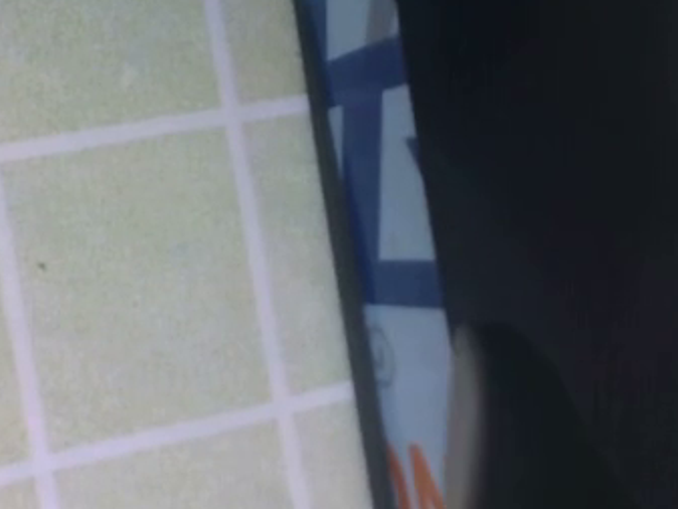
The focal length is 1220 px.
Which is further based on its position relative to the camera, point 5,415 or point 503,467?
point 5,415

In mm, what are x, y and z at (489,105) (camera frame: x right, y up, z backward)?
(22, 21, -177)

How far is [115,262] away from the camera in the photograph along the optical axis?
0.19m

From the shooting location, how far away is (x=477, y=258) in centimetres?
18.2

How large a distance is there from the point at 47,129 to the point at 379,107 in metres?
0.05

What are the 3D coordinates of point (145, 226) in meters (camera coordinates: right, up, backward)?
(-0.031, 0.004, -0.193)

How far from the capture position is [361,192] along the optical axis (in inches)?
7.70

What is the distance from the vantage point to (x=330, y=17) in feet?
0.63

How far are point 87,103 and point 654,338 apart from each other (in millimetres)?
94

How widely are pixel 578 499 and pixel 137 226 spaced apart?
0.390 ft

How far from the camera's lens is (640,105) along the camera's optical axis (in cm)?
18.7

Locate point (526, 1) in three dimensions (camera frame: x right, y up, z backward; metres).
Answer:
(0.027, 0.037, -0.179)

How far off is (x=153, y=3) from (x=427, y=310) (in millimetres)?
66

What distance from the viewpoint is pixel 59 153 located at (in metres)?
0.19

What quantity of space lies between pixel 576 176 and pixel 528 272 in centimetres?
1.6

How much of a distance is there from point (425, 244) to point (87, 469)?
2.48 inches

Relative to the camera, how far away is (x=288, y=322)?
0.662 ft

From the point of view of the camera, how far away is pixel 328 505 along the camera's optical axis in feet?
0.67

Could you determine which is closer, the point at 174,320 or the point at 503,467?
the point at 503,467

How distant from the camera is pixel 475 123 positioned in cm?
17.6
